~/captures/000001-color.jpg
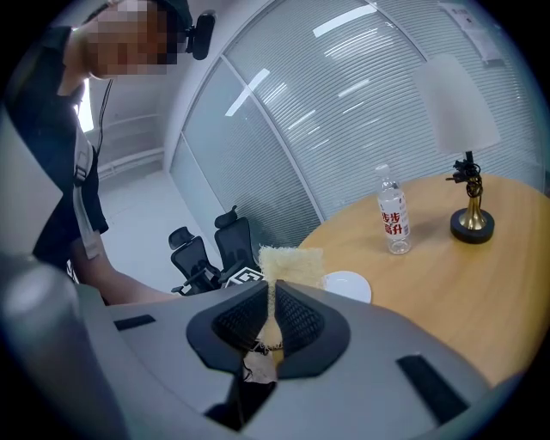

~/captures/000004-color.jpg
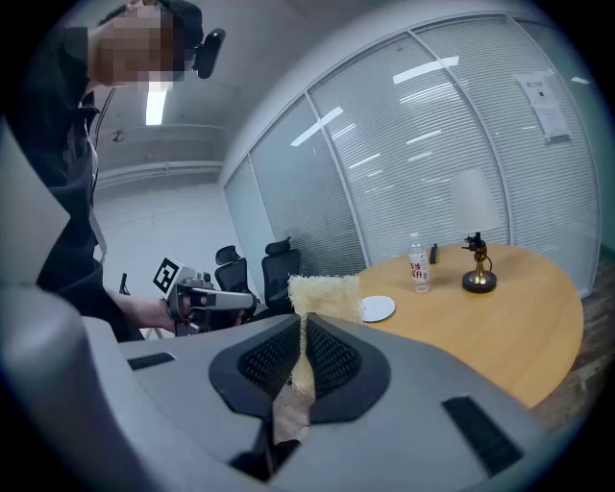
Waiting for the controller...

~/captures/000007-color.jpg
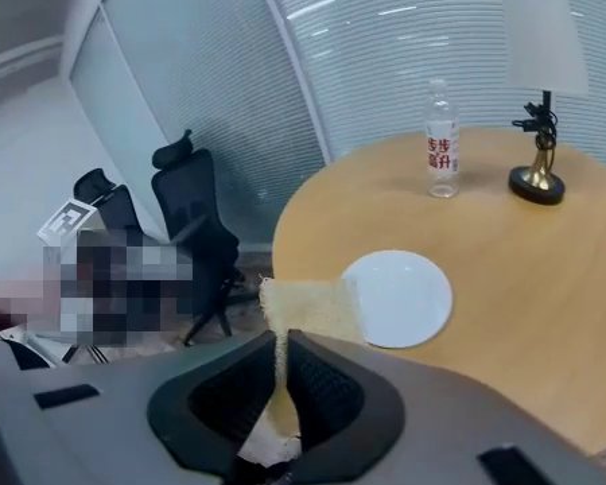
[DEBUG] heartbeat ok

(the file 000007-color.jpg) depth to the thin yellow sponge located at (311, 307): 12.4 cm
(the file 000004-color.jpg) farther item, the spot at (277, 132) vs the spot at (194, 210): The spot at (194, 210)
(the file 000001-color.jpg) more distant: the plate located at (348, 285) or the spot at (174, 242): The spot at (174, 242)
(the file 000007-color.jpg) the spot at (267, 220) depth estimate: 144.7 cm
